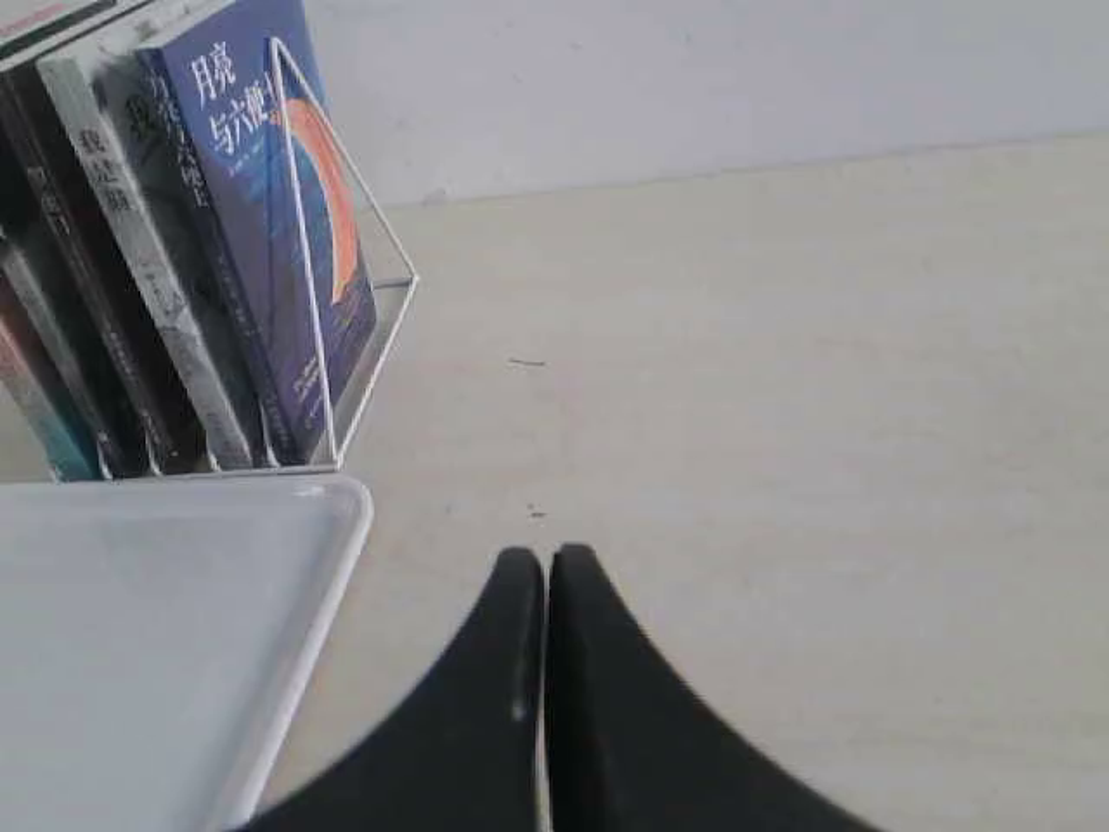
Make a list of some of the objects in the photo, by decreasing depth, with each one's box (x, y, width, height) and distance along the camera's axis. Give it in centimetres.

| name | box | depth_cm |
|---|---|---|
| white wire book rack | [149, 38, 270, 442] | 60.2 |
| book | [137, 0, 239, 465] | 44.4 |
| book | [0, 274, 101, 206] | 42.4 |
| book | [0, 2, 147, 475] | 39.5 |
| white plastic tray | [0, 475, 373, 357] | 36.0 |
| book | [0, 0, 203, 471] | 34.9 |
| book | [38, 0, 225, 470] | 32.8 |

